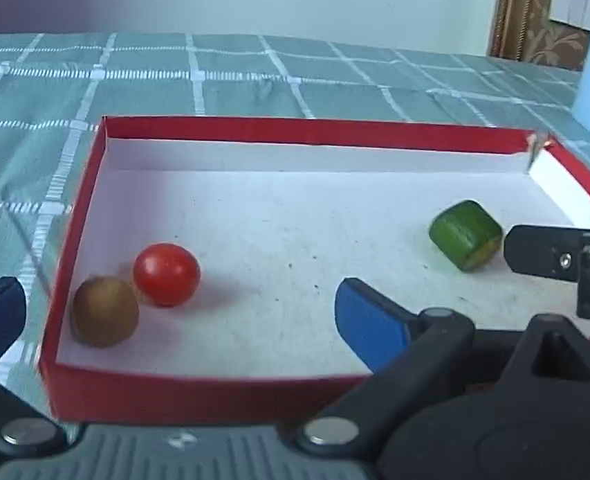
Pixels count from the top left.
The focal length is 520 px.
[request] Let me know the depth of the green cucumber chunk @ [466, 236].
[reply] 10.2 inches
[request] Let me know the depth of the red tomato @ [167, 274].
[reply] 8.1 inches
[request] Let me know the depth of the brown kiwi @ [104, 312].
[reply] 7.1 inches
[request] Let me know the depth of the red-rimmed white tray @ [335, 129].
[reply] 12.8 inches
[request] Let me know the depth of the spot at [372, 233].
[reply] 11.2 inches
[request] Let me know the depth of the spot at [483, 359].
[reply] 3.7 inches
[request] Depth check: which is nearer the camera, the spot at [386, 3] or the spot at [586, 277]?
[reply] the spot at [586, 277]
[request] What's the depth to the spot at [534, 7]?
[reply] 36.6 inches
